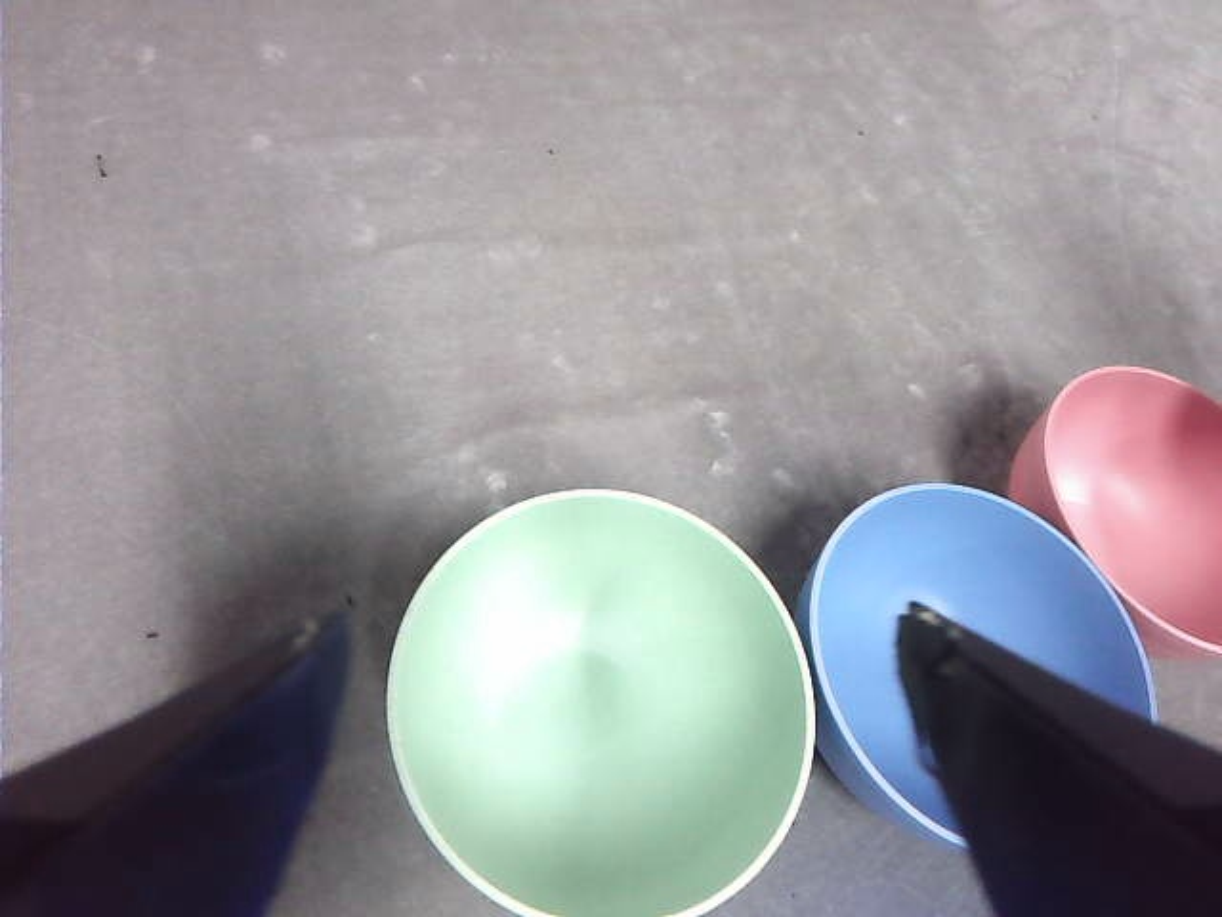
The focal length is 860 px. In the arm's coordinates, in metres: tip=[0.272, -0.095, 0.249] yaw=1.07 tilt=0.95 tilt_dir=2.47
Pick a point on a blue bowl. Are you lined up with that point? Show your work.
Blue bowl: pixel (965, 553)
Where the gripper would land if it went straight down: (497, 845)
Error right in the picture ≈ 0.209 m
Error up in the picture ≈ 0.134 m
Picture right, in the arm's axes = (cos(yaw), sin(yaw)) = (cos(1.07), sin(1.07)) = (0.480, 0.877)
Picture up, in the arm's axes = (-sin(yaw), cos(yaw)) = (-0.877, 0.480)
Move = error right · picture right + error up · picture up = 0.209 · (0.480, 0.877) + 0.134 · (-0.877, 0.480) = (-0.017, 0.248) m
Target = tip + move = (0.272, -0.095) + (-0.017, 0.248) = (0.255, 0.153) m
Length of the move = √((-0.017)² + 0.248²) = 0.249 m
Lined up (within 0.02 m)? 0.249 ≥ 0.02, so no
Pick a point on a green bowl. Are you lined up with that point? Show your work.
Green bowl: pixel (600, 707)
Where the gripper would land if it went straight down: (497, 845)
Error right in the picture ≈ 0.043 m
Error up in the picture ≈ 0.061 m
Picture right, in the arm's axes = (cos(yaw), sin(yaw)) = (cos(1.07), sin(1.07)) = (0.480, 0.877)
Picture up, in the arm's axes = (-sin(yaw), cos(yaw)) = (-0.877, 0.480)
Move = error right · picture right + error up · picture up = 0.043 · (0.480, 0.877) + 0.061 · (-0.877, 0.480) = (-0.033, 0.067) m
Target = tip + move = (0.272, -0.095) + (-0.033, 0.067) = (0.239, -0.028) m
Length of the move = √((-0.033)² + 0.067²) = 0.075 m
Lined up (within 0.02 m)? 0.075 ≥ 0.02, so no
